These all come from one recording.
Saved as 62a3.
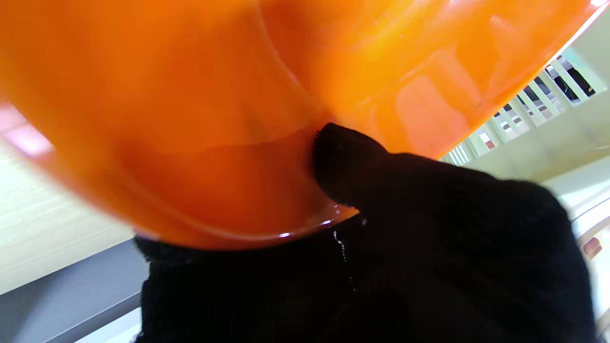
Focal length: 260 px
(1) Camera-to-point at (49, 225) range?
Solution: 11.5 in
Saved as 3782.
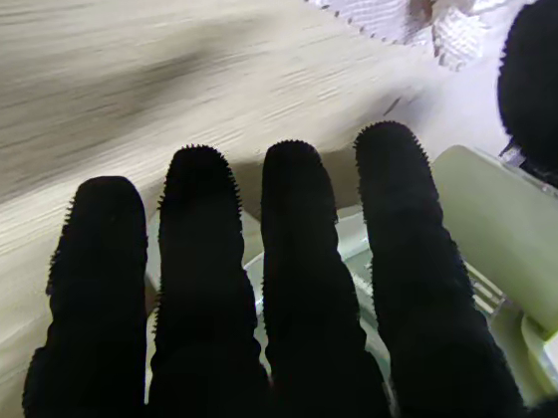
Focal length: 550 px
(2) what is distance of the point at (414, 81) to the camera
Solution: 14.2 in
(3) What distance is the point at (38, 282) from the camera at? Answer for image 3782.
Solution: 8.2 in
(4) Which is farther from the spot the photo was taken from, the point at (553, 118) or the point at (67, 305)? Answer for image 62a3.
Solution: the point at (67, 305)
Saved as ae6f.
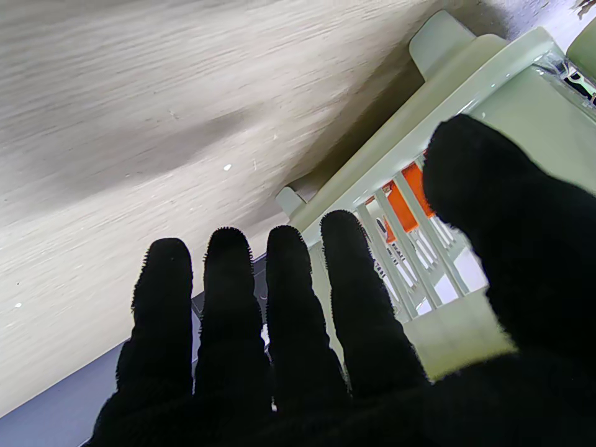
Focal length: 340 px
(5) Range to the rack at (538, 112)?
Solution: 7.2 in
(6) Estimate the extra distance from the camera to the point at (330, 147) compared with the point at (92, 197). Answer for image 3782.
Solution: 8.2 in
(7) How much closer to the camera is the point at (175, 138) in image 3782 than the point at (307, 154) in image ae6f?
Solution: 3.5 in
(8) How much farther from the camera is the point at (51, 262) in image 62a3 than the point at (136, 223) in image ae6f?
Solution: 7.0 in
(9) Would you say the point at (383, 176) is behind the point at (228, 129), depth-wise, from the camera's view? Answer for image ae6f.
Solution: yes
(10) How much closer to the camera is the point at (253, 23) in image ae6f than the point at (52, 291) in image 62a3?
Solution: 11.9 in
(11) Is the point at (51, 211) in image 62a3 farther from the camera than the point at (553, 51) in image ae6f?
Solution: yes
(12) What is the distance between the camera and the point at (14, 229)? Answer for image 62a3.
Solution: 10.4 in
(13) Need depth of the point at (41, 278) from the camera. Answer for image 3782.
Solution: 8.2 in
